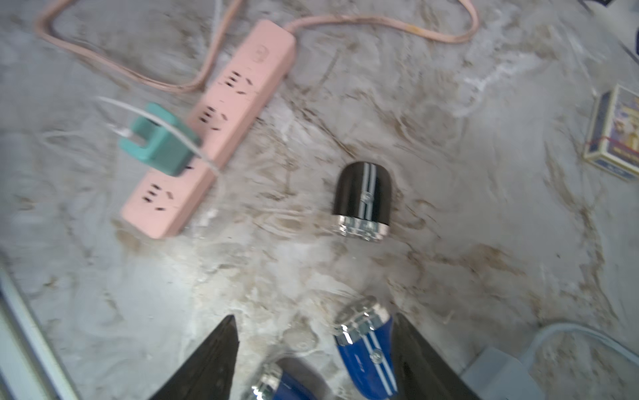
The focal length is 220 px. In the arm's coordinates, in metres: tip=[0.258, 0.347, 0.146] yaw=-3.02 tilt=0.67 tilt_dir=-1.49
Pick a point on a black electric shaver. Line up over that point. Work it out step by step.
Black electric shaver: pixel (363, 200)
Going straight down, the gripper lands at: (310, 282)
Gap right in the picture ≈ 0.047 m
Gap up in the picture ≈ 0.072 m
Picture right, in the arm's axes = (cos(yaw), sin(yaw)) = (cos(-3.02), sin(-3.02)) = (-0.993, -0.121)
Picture up, in the arm's axes = (-sin(yaw), cos(yaw)) = (0.121, -0.993)
Move = gap right × picture right + gap up × picture up = 0.047 × (-0.993, -0.121) + 0.072 × (0.121, -0.993) = (-0.038, -0.077) m
Goal = tip + move = (0.258, 0.347) + (-0.038, -0.077) = (0.220, 0.270) m
Length of the move = √((-0.038)² + (-0.077)²) = 0.086 m
Already lined up (within 0.02 m)? 0.086 ≥ 0.02, so no
